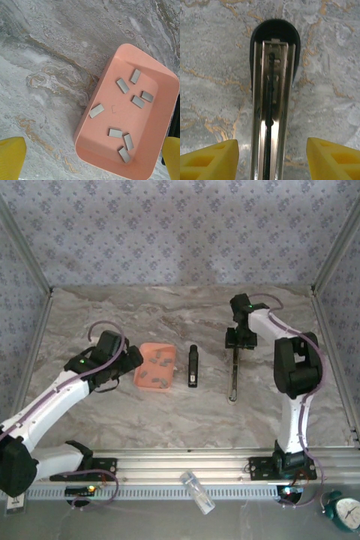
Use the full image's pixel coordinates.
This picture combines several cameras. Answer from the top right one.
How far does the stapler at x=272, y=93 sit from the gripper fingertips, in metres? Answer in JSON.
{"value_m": 0.034}
